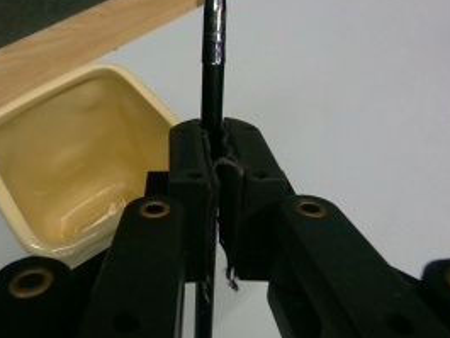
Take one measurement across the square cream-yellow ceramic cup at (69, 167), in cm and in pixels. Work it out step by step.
Real size ≈ 8.1 cm
Edges: (0, 208), (169, 110)
Size in the image = √((169 - 0)² + (208 - 110)²) = 195 px
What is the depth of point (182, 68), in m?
0.34
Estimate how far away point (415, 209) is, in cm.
26.6
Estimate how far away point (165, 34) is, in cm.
37.1
